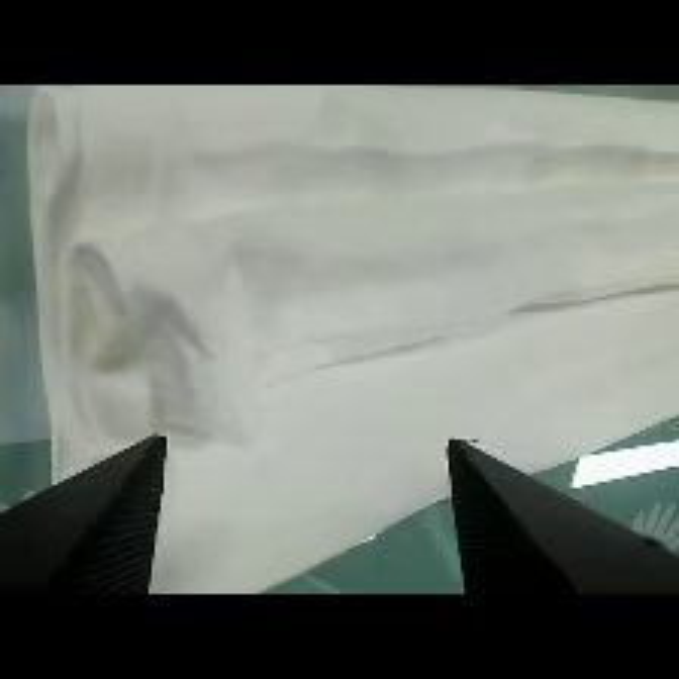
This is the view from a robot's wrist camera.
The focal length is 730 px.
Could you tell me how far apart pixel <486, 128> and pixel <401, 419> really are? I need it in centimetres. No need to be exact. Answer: 11
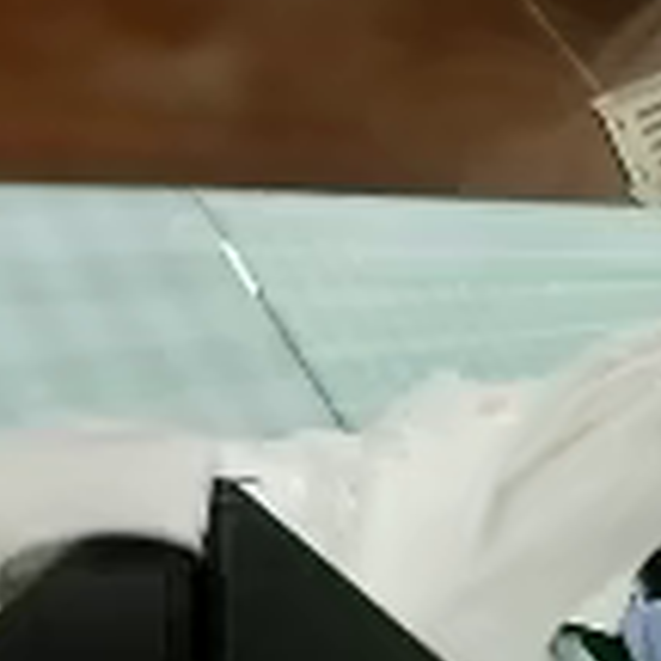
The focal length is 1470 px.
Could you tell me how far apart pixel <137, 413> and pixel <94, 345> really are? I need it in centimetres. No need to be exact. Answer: 5
